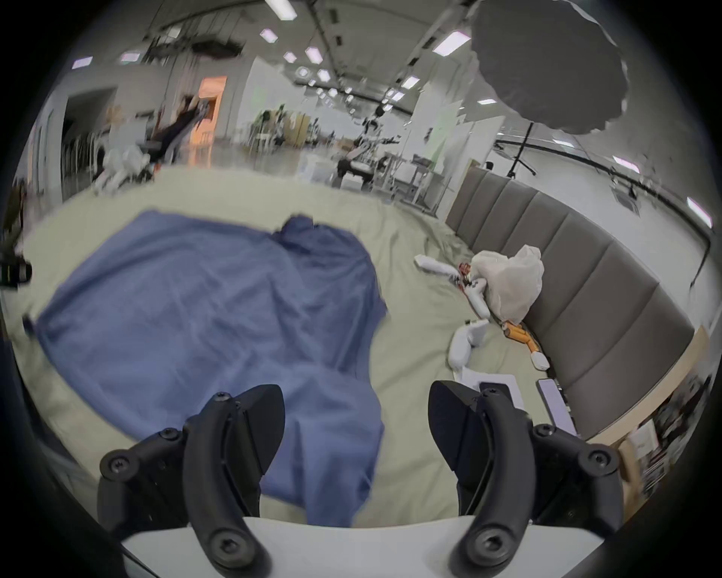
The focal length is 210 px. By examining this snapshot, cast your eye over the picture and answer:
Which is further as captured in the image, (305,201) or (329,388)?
(305,201)

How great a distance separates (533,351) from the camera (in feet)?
1.312

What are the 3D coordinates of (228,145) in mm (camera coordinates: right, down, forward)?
(-3668, -3967, 4245)

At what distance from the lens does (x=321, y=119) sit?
5128 mm

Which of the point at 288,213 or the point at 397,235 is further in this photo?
the point at 397,235

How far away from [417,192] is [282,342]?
3885 millimetres

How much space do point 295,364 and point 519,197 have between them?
0.802 m

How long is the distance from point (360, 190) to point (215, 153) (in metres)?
3.609

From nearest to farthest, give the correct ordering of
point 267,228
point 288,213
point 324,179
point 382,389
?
point 382,389, point 267,228, point 288,213, point 324,179

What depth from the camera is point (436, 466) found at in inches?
7.32

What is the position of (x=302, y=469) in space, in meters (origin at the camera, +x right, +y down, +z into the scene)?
(-0.055, 0.169, 0.150)

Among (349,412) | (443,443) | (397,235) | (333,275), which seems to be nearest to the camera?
(443,443)

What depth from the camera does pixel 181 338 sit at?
0.679ft

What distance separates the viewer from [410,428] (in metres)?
0.223

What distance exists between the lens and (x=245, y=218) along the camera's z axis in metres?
0.482

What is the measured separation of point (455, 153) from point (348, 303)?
142.12 inches

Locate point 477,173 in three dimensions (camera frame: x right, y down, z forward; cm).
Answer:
(53.0, -53.4, 79.5)

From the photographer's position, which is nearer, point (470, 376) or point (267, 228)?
point (470, 376)

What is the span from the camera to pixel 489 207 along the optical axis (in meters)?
0.702

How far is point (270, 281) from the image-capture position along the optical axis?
34.1cm

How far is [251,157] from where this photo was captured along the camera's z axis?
354.4 centimetres

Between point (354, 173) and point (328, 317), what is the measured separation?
3.737m

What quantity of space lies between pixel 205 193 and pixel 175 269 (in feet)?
1.407
